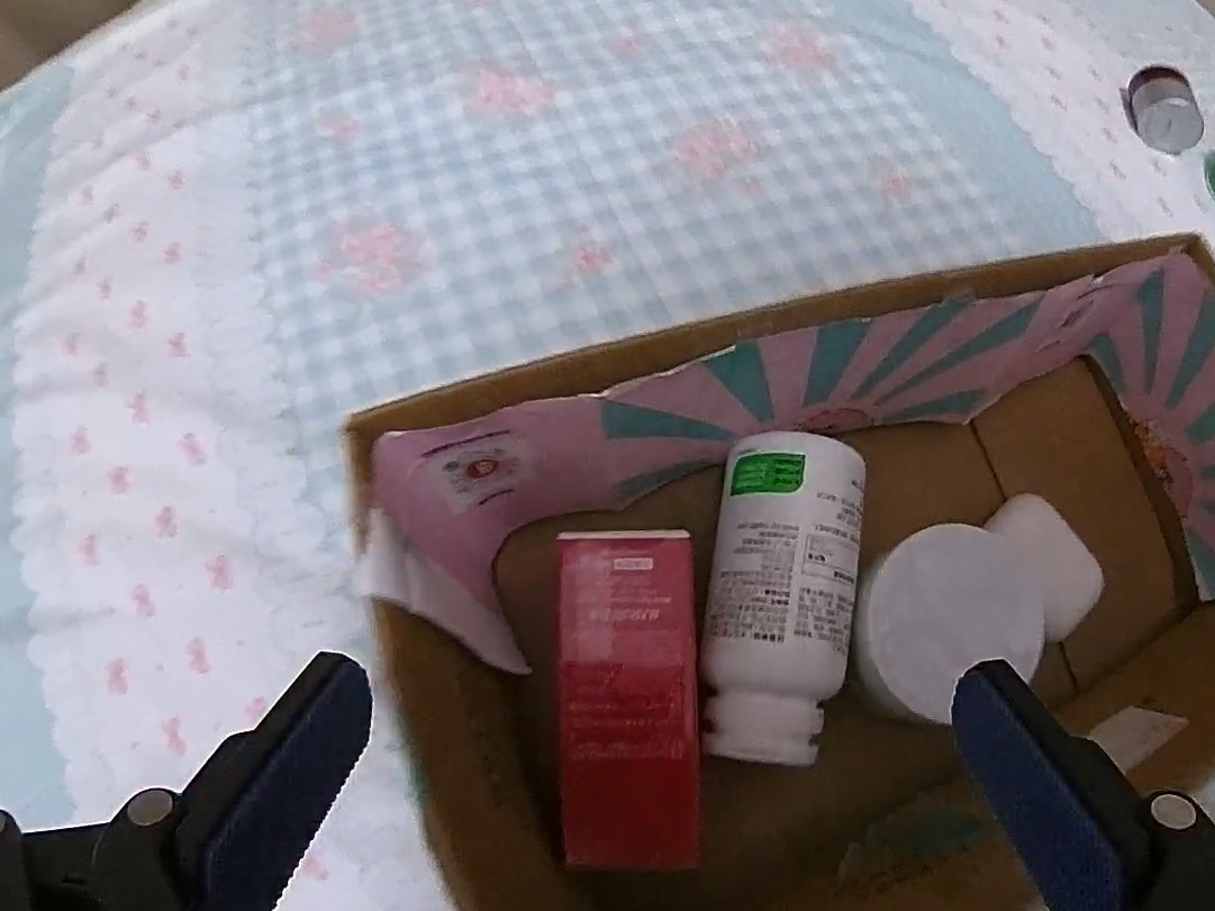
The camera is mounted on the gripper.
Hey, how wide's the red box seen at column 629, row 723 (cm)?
4.0 centimetres

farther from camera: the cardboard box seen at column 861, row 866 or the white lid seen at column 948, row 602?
The white lid

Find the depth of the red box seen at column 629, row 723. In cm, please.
19.0 centimetres

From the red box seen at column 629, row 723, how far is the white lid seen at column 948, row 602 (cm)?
10.9 centimetres

